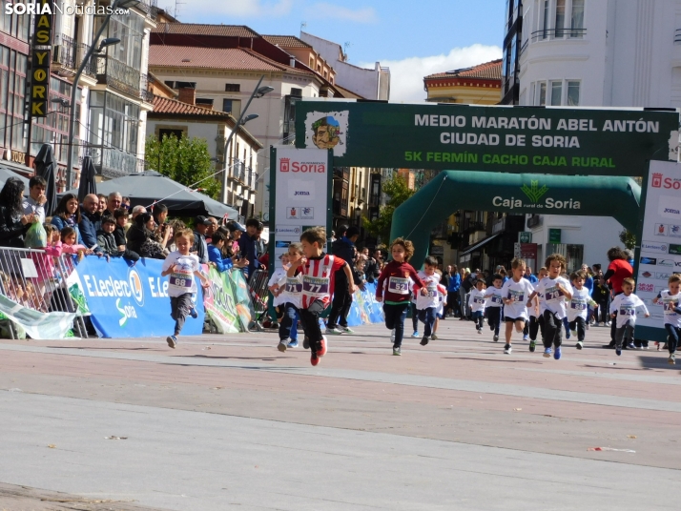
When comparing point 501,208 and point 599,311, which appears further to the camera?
point 599,311

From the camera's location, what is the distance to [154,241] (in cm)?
1936

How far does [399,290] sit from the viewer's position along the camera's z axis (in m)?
17.8

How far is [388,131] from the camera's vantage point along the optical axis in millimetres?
24516

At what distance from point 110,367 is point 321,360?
3.76 meters

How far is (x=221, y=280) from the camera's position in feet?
71.7

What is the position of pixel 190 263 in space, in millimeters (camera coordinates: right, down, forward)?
(-1981, 107, 16594)

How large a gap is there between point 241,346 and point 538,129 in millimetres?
9364

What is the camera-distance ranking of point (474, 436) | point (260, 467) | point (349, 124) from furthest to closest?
point (349, 124), point (474, 436), point (260, 467)

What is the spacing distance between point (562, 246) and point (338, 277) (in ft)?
109

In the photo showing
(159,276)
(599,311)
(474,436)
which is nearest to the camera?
(474,436)

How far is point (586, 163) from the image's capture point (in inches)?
969

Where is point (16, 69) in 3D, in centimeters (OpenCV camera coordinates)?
(-1091, -628, 4241)

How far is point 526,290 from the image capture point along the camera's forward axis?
2169cm

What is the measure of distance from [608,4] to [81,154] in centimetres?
2365

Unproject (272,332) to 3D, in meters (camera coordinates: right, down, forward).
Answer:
(-1.26, 1.42, 23.33)

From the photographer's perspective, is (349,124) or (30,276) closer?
(30,276)

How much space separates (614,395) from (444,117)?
1214cm

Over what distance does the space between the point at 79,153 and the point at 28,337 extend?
38.0 meters

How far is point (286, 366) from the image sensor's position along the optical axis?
14312 mm

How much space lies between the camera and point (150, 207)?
26797 millimetres

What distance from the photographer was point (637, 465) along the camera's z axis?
7.83m

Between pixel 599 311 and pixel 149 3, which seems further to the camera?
pixel 149 3
